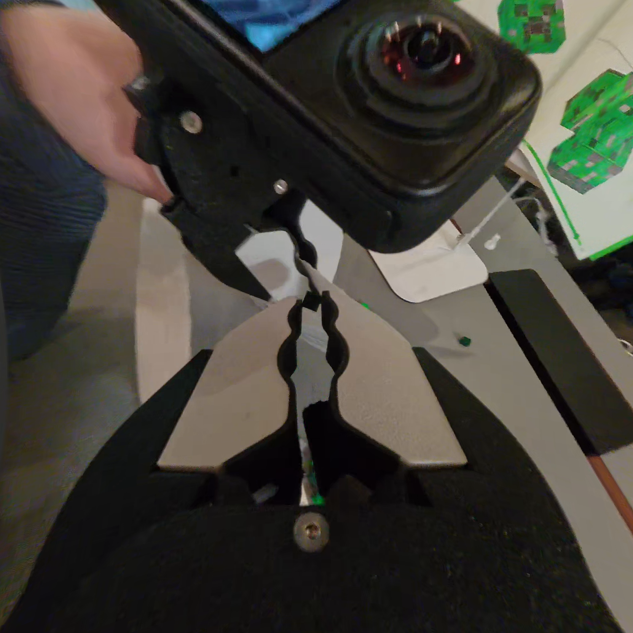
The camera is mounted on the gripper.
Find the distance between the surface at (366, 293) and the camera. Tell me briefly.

Around 38.3 cm.

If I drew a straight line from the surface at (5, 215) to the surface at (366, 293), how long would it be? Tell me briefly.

Just about 31.7 cm.

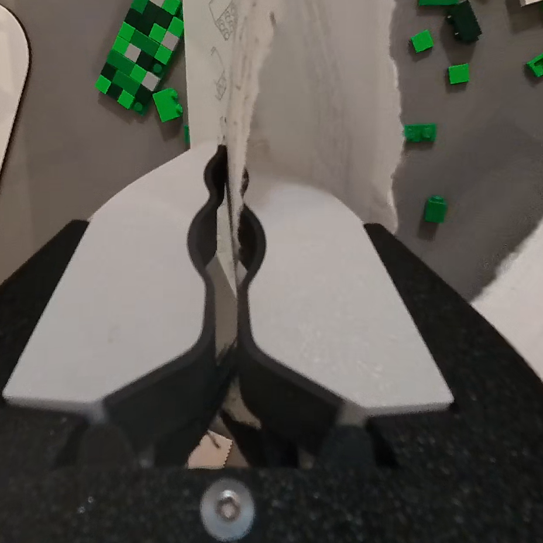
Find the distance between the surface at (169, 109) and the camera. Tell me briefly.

Around 23.6 cm.

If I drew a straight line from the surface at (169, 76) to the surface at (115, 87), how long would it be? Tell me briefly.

Just about 3.2 cm.

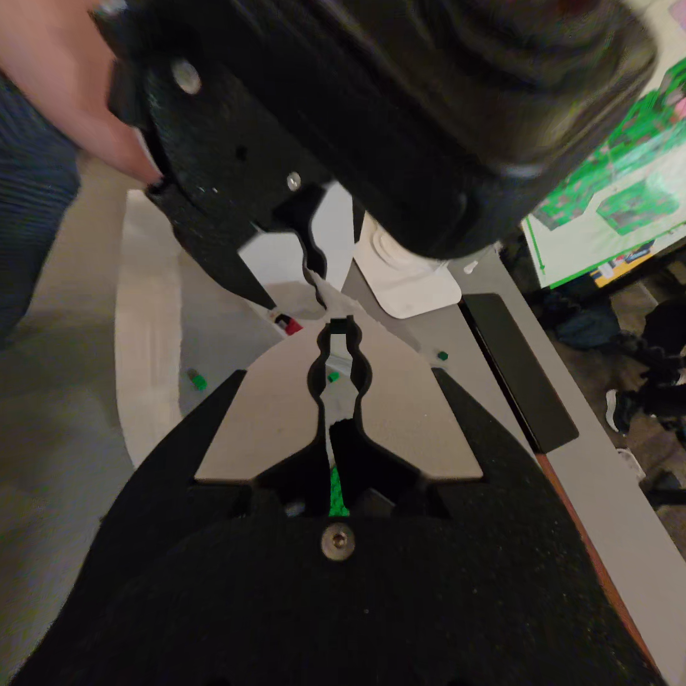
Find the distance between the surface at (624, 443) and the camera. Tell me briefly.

Around 160.6 cm.

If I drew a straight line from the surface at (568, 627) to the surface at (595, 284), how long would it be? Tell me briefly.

Just about 216.4 cm.

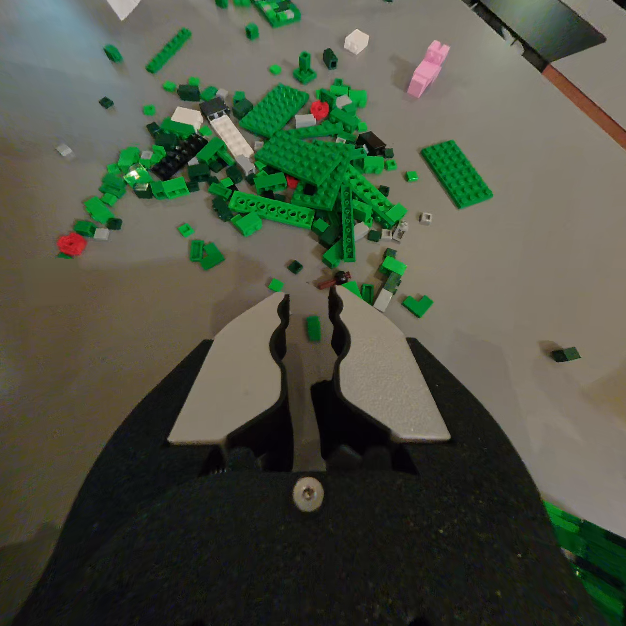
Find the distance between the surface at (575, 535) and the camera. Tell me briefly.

Around 10.6 cm.

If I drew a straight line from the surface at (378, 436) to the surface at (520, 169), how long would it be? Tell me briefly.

Just about 28.1 cm.

